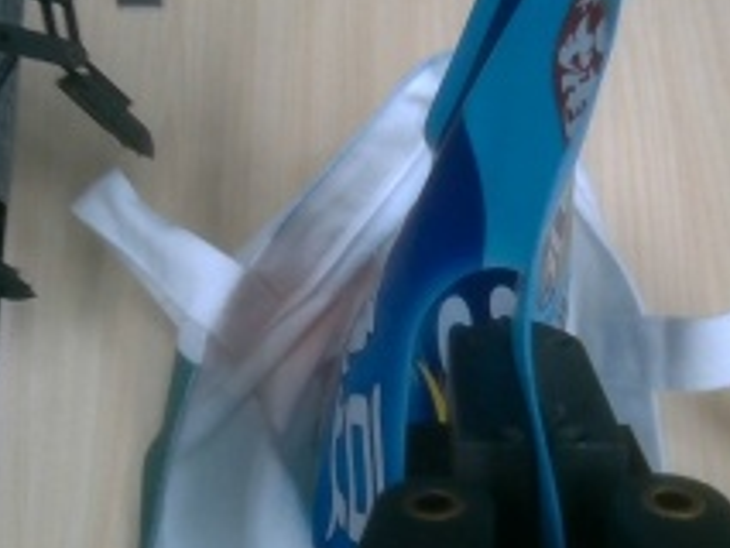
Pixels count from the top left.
**Question:** Which is nearest the camera out of the spot at x=385, y=18 and the tote bag at x=275, y=344? If something is missing from the image, reply null.
**Answer:** The tote bag at x=275, y=344

**Question:** Is the spot at x=59, y=375 more than 0.1 m from where the picture was taken? (yes/no)
**Answer:** Yes

**Question:** Which one is more in the foreground, the spot at x=704, y=241 or the spot at x=594, y=426?
**Answer:** The spot at x=594, y=426

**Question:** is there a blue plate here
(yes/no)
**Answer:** No

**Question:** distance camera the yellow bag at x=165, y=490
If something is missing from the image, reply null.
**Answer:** null

